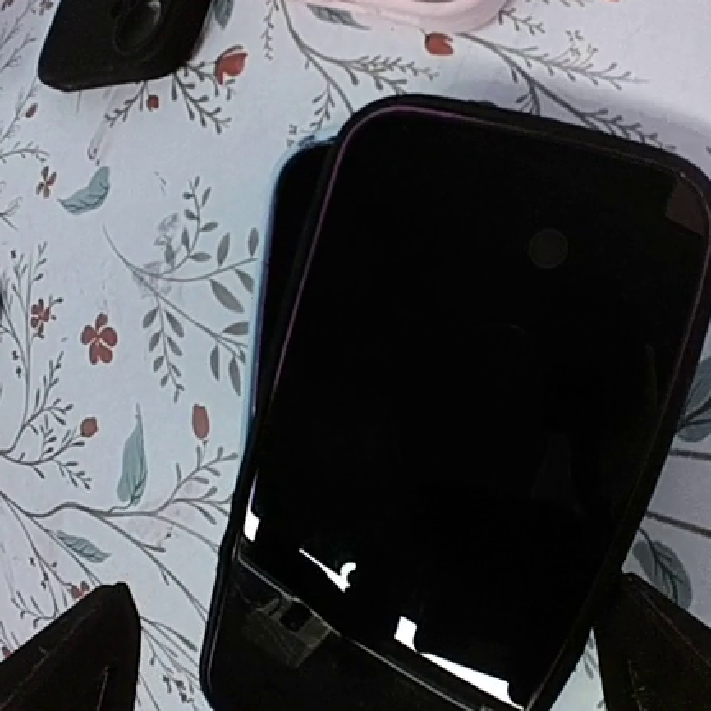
Does the ringed black phone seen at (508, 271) fall inside the left half of the frame?

no

Suppose the picture is shown in a mirror. Does the ringed black phone then appear on the right?

no

